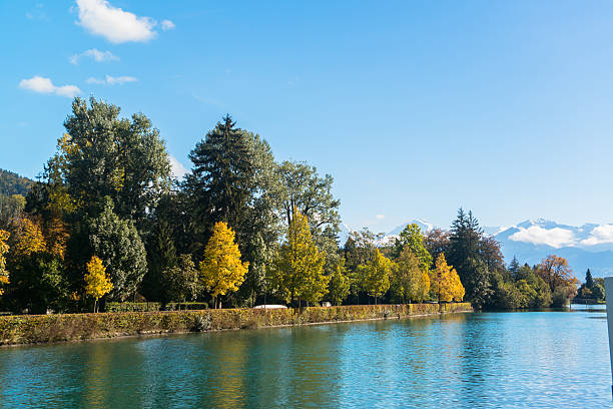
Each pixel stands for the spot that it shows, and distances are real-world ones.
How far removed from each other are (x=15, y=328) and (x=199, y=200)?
28057mm

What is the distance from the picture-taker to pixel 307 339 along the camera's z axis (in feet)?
134

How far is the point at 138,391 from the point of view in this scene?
2009cm

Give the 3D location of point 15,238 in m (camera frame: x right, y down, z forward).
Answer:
(-28.25, 3.26, 47.91)

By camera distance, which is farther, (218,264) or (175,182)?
(175,182)

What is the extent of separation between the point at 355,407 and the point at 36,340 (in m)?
28.2

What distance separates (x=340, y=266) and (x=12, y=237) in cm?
4029

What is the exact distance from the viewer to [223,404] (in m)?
17.9

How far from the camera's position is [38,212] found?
5762cm

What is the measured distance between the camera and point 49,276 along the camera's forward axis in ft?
134

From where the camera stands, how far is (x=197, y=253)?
6012 cm

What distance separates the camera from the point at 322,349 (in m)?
33.9

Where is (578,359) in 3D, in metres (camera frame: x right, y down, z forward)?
(16.69, 9.50, 30.28)

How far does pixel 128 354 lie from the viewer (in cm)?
3045

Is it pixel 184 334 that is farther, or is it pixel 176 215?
pixel 176 215

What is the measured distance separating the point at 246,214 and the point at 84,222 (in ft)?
69.4

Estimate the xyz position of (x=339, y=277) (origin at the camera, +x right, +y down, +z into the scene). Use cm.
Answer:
(454, 1014, 6888)

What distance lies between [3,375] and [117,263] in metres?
23.8

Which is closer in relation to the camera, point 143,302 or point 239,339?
point 239,339

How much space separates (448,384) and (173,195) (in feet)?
157

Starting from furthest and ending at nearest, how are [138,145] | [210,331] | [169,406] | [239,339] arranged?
1. [138,145]
2. [210,331]
3. [239,339]
4. [169,406]

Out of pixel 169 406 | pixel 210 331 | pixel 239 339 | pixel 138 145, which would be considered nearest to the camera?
pixel 169 406

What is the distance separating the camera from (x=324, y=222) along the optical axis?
76.1 metres
